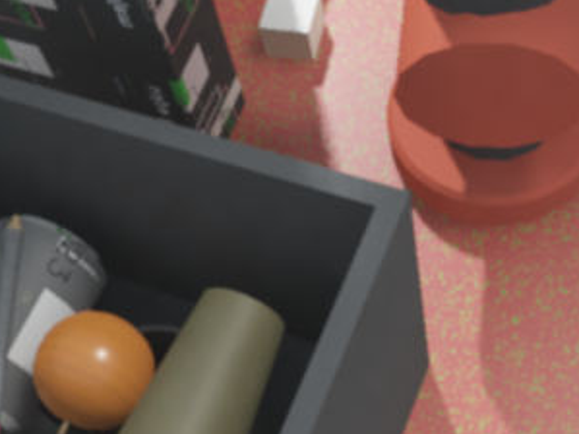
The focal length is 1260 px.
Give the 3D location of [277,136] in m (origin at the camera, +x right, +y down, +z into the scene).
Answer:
(-0.008, -0.055, 0.865)

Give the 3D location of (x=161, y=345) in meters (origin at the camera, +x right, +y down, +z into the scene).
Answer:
(-0.073, 0.074, 0.719)

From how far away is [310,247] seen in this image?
65.3cm

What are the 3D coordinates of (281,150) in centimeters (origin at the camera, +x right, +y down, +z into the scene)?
(-0.5, -4.5, 85.9)

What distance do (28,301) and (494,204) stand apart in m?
0.291

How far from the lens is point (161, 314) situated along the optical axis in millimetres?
811

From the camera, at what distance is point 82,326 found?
2.103 ft

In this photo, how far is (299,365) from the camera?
2.565 feet

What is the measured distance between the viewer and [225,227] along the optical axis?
675mm

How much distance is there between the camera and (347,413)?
1.942 ft

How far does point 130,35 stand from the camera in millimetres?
731

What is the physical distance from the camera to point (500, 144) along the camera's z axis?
74.1 cm

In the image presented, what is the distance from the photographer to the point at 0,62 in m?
0.830
